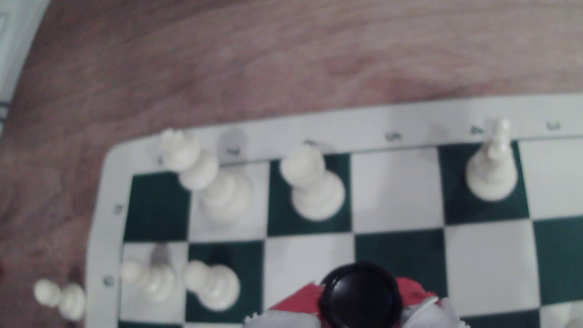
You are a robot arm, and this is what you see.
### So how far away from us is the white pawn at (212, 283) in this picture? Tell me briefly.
I'd say 7.5 inches.

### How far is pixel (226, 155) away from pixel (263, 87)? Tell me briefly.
My estimate is 1.6 inches.

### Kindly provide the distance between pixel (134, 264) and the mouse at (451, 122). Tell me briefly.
I can't find the mouse in this picture.

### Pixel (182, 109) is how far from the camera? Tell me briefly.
It's about 10.1 inches away.

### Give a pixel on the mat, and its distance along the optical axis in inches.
(101, 235), 9.3 inches

